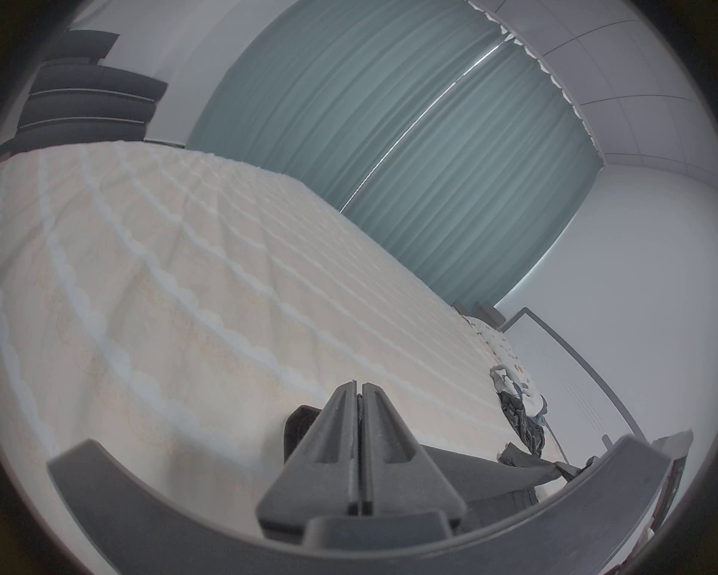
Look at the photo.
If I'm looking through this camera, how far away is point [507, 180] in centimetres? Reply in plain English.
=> The scene depth at point [507, 180] is 119.0 cm.
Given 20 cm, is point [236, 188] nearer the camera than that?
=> No.
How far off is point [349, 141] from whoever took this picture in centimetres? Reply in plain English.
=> From where the picture was taken, point [349, 141] is about 118.1 cm away.
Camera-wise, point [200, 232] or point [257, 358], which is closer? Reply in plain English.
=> The nearer to the camera, of point [200, 232] and point [257, 358], is point [257, 358].
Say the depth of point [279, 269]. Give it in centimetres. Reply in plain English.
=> The camera is separated from point [279, 269] by 26.7 cm.
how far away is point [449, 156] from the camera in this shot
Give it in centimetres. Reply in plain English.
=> The distance from the camera to point [449, 156] is 117.7 cm.
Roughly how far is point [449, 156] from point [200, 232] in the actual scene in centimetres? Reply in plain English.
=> Straight-line distance, point [449, 156] to point [200, 232]: 158.3 cm.
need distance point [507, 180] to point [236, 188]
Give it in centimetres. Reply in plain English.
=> Between point [507, 180] and point [236, 188], the distance is 180.2 cm.
